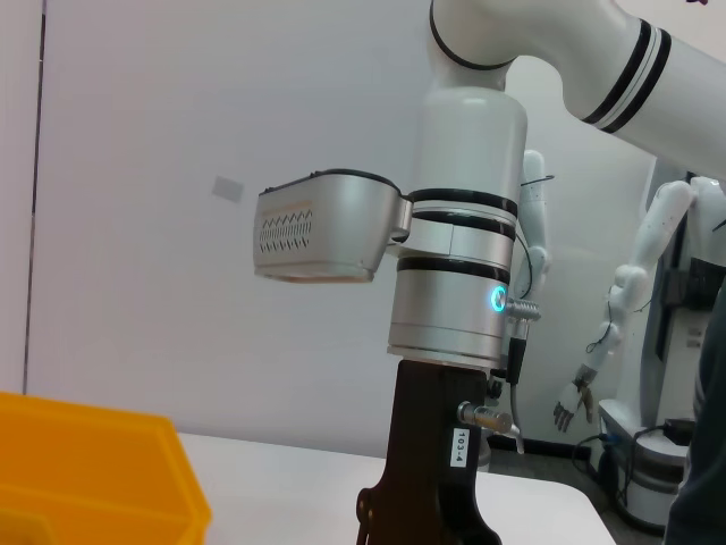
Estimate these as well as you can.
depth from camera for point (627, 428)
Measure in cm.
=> The camera is 246.5 centimeters from point (627, 428).
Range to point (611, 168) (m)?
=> Maybe 2.618 meters.
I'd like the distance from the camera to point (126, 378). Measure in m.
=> Roughly 0.734 meters.
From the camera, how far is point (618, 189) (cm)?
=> Its depth is about 263.3 centimeters.
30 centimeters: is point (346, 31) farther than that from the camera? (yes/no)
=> yes
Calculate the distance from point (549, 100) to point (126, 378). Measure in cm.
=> About 220.9 centimeters.
